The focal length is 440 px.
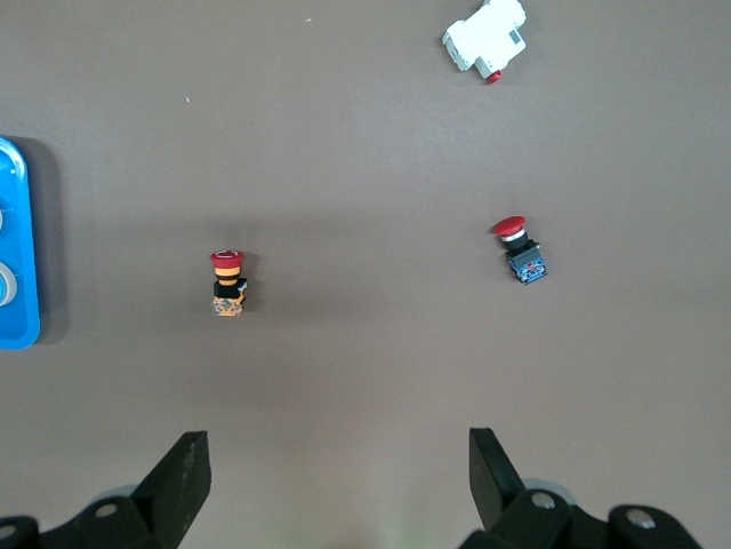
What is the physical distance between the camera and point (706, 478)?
0.63m

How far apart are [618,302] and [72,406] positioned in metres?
0.75

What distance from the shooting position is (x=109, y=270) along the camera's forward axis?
56.4cm

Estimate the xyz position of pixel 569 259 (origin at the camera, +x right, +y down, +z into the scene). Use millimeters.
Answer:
(253, -22, 554)

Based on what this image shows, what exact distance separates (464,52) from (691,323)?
452mm

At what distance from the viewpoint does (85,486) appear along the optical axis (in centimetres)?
64.4

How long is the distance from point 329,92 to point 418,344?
332 mm

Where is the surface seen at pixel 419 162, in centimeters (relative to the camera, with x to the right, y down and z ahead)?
(6.2, -13.5, 52.9)

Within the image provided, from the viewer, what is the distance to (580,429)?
0.61m

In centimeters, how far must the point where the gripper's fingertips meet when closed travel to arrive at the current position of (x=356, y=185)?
40.9

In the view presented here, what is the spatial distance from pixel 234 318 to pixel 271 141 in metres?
0.23

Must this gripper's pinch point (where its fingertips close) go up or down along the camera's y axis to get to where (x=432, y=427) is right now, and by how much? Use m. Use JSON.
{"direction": "down", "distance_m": 0.150}

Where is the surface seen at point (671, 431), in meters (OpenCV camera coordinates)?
(0.423, 0.217, 0.612)

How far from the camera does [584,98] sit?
1.670 feet

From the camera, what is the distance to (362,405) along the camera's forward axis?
60.7cm

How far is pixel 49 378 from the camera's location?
602 millimetres

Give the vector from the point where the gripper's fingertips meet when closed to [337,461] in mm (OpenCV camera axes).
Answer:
(-33, 204, 465)

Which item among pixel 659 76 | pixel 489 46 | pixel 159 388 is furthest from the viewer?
pixel 159 388

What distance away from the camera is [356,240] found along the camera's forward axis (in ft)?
1.81

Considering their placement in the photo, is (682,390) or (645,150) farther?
(682,390)

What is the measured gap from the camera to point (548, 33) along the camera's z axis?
493 millimetres

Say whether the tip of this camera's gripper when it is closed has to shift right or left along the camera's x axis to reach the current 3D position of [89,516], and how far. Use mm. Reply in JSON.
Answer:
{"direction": "left", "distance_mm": 54}

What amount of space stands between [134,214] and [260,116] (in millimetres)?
201

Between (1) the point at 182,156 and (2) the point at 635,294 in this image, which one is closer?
(1) the point at 182,156

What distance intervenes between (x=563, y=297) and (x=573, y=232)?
84mm

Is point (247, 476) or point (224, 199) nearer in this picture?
point (224, 199)

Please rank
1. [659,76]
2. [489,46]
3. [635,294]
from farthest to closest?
[635,294], [659,76], [489,46]
